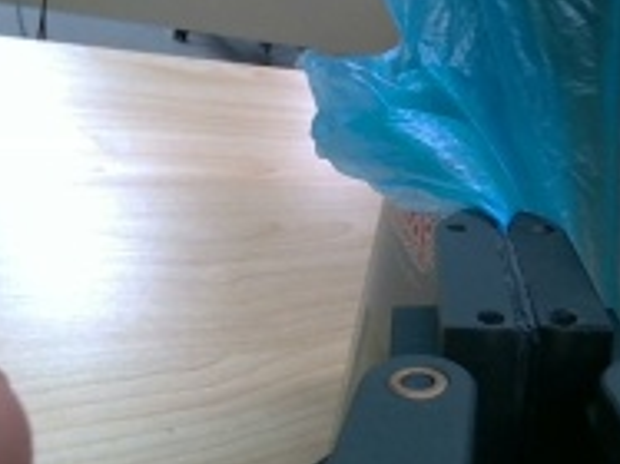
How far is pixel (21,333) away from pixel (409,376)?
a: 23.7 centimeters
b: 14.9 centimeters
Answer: a
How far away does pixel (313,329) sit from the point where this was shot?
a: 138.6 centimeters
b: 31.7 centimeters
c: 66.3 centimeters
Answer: b
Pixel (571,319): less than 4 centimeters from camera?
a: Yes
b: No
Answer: b
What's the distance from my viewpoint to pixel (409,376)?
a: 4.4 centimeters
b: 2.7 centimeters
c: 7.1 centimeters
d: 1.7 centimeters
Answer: c
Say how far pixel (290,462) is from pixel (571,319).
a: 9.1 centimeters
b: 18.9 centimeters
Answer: b
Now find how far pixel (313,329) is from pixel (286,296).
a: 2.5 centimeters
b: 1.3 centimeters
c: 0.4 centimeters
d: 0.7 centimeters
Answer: a
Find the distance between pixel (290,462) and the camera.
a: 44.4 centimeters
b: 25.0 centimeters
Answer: b
